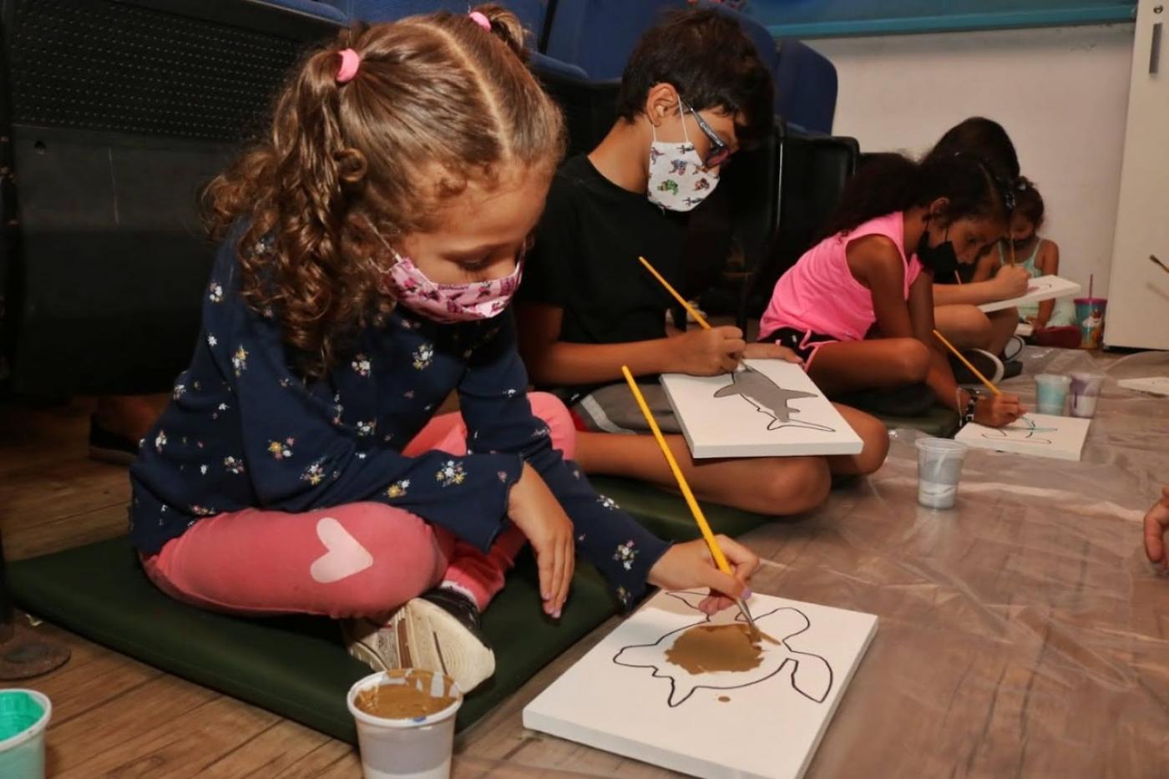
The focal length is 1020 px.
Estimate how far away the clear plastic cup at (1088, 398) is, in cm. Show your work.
Opposite edges: (1087, 372), (1087, 418)
Real size ~ 10.1 cm
Size in the image = 418 - 372 = 46 px
Depth = focal length * real size / size in the image = 1020 * 10.1 / 46 = 224.0 cm
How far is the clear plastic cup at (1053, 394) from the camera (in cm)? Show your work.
Opposite edges: (1053, 373), (1053, 415)
Real size ~ 9.1 cm
Size in the image = 415 - 373 = 42 px
Depth = focal length * real size / size in the image = 1020 * 9.1 / 42 = 221.0 cm
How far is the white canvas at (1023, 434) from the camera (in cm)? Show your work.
Opposite edges: (962, 427), (1085, 441)
Real size ~ 23.7 cm
Size in the image = sqrt((1085 - 962)**2 + (441 - 427)**2) = 124 px
Depth = focal length * real size / size in the image = 1020 * 23.7 / 124 = 195.0 cm
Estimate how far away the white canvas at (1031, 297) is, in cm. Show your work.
Opposite edges: (978, 306), (1080, 286)
Real size ~ 27.8 cm
Size in the image = sqrt((1080 - 978)**2 + (306 - 286)**2) = 104 px
Depth = focal length * real size / size in the image = 1020 * 27.8 / 104 = 272.7 cm
